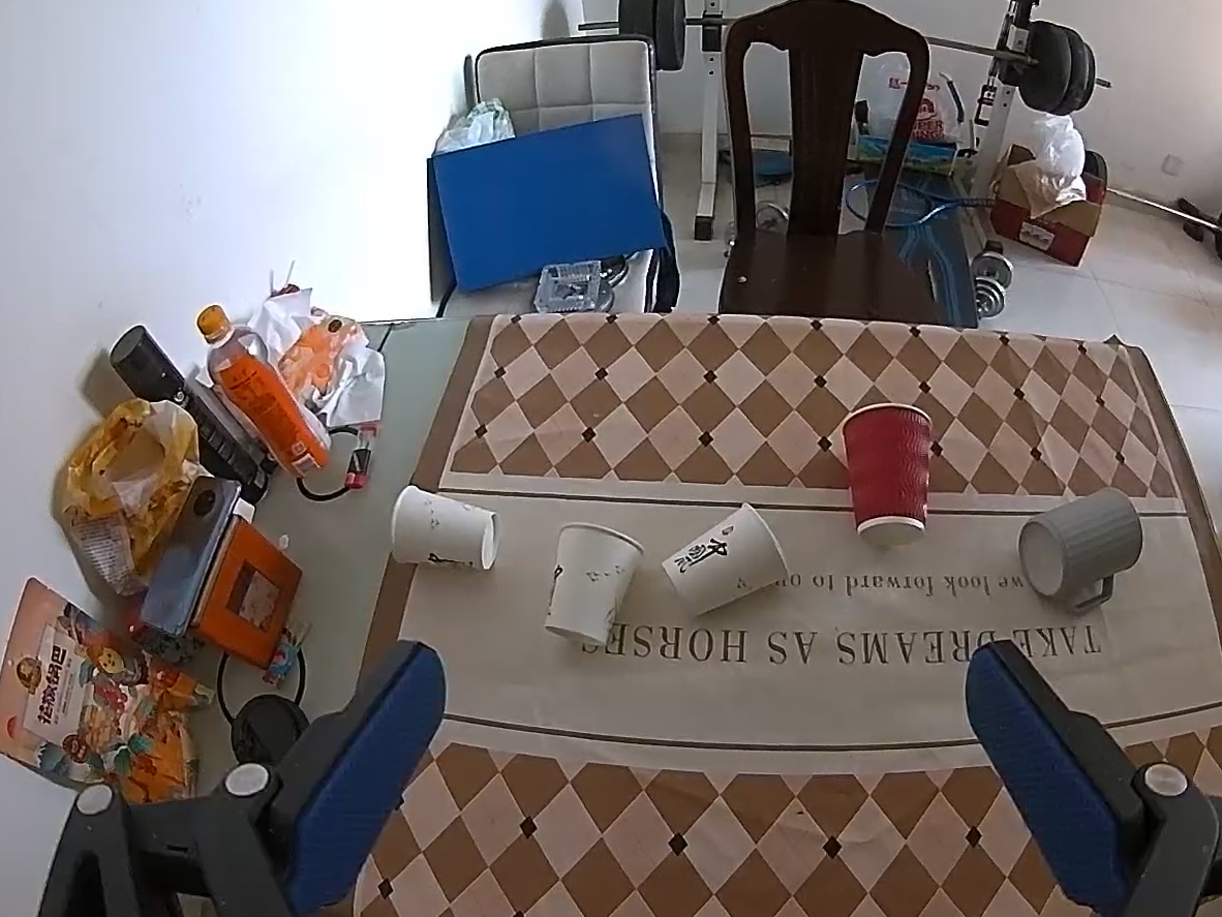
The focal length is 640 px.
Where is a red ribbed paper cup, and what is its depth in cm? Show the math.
Location: (886, 475)
Opposite edges: (881, 403), (903, 541)
Size in pixels = √((903 - 881)² + (541 - 403)²) = 140 px
Real size ≈ 12.7 cm
Distance from the camera = focal length · real size / size in pixels = 640 · 12.7 / 140 = 58.1 cm
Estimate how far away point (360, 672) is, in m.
0.512
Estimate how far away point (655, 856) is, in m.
0.429
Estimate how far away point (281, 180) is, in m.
0.644
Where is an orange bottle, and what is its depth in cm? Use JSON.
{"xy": [264, 395], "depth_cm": 52.2}
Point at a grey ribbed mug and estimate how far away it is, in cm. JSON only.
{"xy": [1080, 547], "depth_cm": 48.9}
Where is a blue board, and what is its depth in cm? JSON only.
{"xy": [548, 199], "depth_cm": 117.2}
